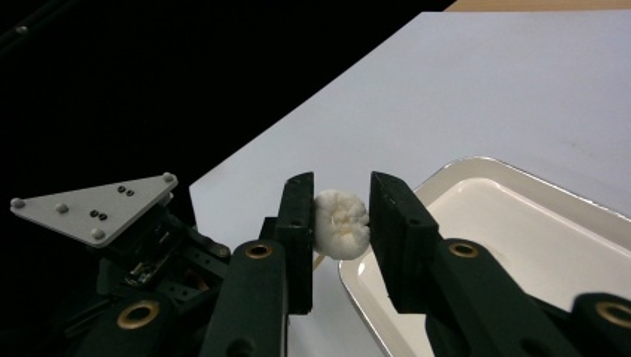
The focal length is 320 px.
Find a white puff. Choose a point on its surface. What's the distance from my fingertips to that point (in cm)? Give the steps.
Where the fingertips would meet: at (340, 197), depth ~ 11.2 cm
White puff: at (343, 231), depth ~ 9.1 cm
Forward = object depth - fingertip depth = 9.1 - 11.2 = -2.1 cm
Right of the fingertips ~ -0.1 cm
Down from the fingertips ~ 0.8 cm
Total distance = sqrt(forward**2 + right**2 + down**2) = sqrt((-2.1)**2 + (-0.1)**2 + 0.8**2) = 2.2 cm
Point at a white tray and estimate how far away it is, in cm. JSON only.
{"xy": [557, 240], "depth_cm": 19.9}
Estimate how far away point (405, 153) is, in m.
0.33
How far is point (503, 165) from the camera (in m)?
0.24
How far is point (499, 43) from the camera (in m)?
0.38
